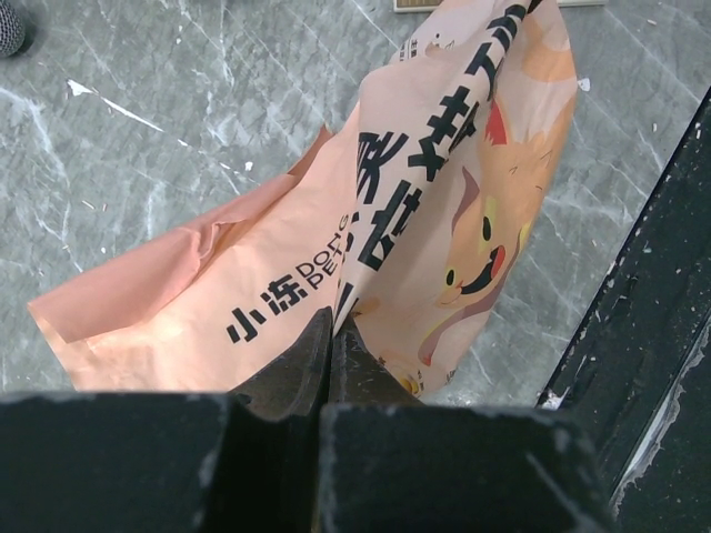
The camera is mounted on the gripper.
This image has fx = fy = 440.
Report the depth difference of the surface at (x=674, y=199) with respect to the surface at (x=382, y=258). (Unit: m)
0.161

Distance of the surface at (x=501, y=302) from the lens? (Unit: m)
0.289

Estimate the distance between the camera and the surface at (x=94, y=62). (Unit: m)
0.347

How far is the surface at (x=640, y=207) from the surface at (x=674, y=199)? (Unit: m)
0.022

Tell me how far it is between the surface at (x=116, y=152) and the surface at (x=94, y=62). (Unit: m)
0.080

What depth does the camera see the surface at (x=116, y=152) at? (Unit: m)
0.336

